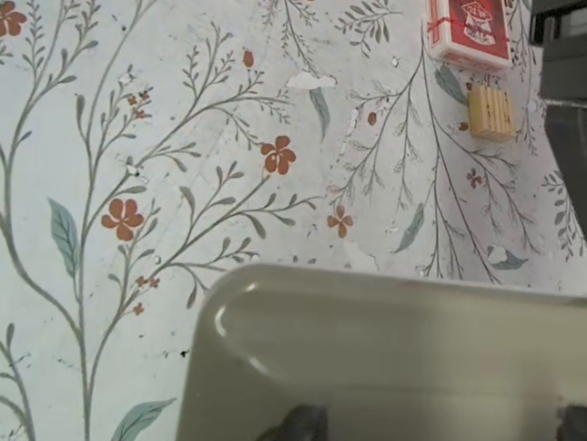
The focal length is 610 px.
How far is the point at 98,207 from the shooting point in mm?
286

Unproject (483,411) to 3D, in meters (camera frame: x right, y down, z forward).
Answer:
(0.032, 0.029, 0.103)

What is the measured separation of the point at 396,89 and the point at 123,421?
210 mm

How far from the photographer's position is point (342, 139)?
34.3 centimetres

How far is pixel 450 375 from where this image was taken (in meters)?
0.102

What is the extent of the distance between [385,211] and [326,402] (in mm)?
253

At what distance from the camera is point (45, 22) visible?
291 mm

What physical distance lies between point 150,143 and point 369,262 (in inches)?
4.83

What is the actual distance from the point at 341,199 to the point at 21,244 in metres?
0.143

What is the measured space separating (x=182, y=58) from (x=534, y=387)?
0.822 feet

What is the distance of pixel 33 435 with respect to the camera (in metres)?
0.264

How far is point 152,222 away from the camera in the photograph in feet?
0.963

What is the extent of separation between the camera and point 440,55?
385 millimetres

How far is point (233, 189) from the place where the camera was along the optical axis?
0.311m

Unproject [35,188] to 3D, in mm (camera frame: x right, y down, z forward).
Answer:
(-98, -15, 278)

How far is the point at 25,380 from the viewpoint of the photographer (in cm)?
26.5

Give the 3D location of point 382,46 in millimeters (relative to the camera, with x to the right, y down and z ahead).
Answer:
(55, -101, 370)
